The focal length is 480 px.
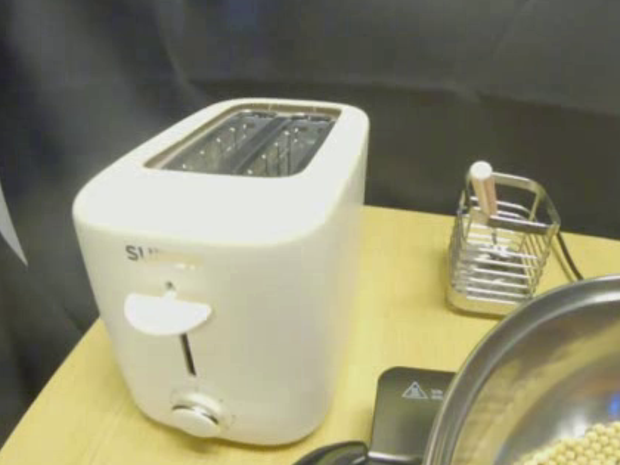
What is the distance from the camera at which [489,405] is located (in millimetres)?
167

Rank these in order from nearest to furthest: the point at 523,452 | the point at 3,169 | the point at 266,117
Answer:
the point at 523,452
the point at 266,117
the point at 3,169

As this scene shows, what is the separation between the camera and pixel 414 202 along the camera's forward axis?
0.574 m

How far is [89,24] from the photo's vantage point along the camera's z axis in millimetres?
495

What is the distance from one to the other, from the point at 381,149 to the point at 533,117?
0.616 feet

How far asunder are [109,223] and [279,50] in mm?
412

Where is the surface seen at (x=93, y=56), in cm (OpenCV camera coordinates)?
(-27.8, -25.4, 51.7)

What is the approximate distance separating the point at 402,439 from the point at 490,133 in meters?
0.434

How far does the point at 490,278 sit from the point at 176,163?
0.286 m

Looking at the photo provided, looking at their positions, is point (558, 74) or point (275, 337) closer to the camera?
point (275, 337)

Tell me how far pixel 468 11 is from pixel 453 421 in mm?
488

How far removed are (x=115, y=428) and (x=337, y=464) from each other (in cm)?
18.7

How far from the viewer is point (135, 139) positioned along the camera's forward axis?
57.0cm

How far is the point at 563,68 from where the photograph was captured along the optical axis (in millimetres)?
460

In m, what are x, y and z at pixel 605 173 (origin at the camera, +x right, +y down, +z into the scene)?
(0.370, -0.094, 0.510)

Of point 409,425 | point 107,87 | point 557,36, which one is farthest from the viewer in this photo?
point 107,87

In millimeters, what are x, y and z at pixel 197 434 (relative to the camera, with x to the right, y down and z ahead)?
(-61, 115, 216)

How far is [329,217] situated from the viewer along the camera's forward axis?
0.585ft

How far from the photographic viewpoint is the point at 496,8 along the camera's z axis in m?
0.441

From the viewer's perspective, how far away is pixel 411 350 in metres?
0.332

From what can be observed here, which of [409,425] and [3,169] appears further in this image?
[3,169]

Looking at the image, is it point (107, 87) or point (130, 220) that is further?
point (107, 87)

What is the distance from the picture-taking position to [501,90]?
19.24 inches
